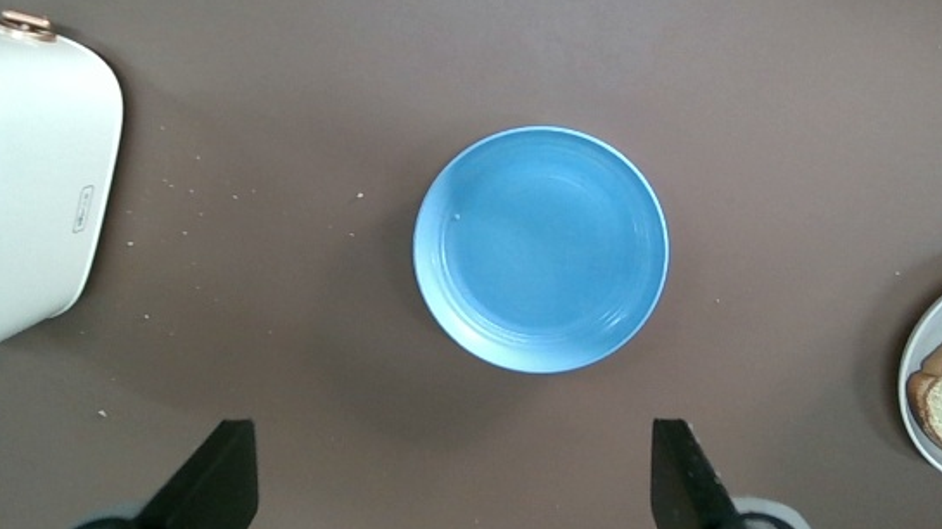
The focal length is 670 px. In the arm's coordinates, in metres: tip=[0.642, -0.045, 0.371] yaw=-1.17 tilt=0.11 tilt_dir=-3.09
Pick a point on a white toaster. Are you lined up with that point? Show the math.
White toaster: pixel (30, 102)
Going straight down, the gripper lands at: (503, 168)
Gap right in the picture ~ -0.298 m
Gap up in the picture ~ 0.065 m
Picture right, in the arm's axes = (cos(yaw), sin(yaw)) = (cos(-1.17), sin(-1.17)) = (0.390, -0.921)
Picture up, in the arm's axes = (-sin(yaw), cos(yaw)) = (0.921, 0.390)
Move = gap right * picture right + gap up * picture up = -0.298 * (0.390, -0.921) + 0.065 * (0.921, 0.390) = (-0.056, 0.300) m
Goal = tip + move = (0.642, -0.045) + (-0.056, 0.300) = (0.586, 0.255) m
Length of the move = sqrt((-0.056)**2 + 0.300**2) = 0.305 m
Lined up (within 0.02 m)? 0.305 >= 0.02, so no
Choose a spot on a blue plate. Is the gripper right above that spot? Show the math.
Blue plate: pixel (540, 249)
Going straight down, the gripper lands at: (503, 168)
Gap right in the picture ~ 0.028 m
Gap up in the picture ~ -0.067 m
Picture right, in the arm's axes = (cos(yaw), sin(yaw)) = (cos(-1.17), sin(-1.17)) = (0.390, -0.921)
Picture up, in the arm's axes = (-sin(yaw), cos(yaw)) = (0.921, 0.390)
Move = gap right * picture right + gap up * picture up = 0.028 * (0.390, -0.921) + (-0.067) * (0.921, 0.390) = (-0.051, -0.052) m
Goal = tip + move = (0.642, -0.045) + (-0.051, -0.052) = (0.591, -0.097) m
Length of the move = sqrt((-0.051)**2 + (-0.052)**2) = 0.073 m
Lined up (within 0.02 m)? 0.073 >= 0.02, so no
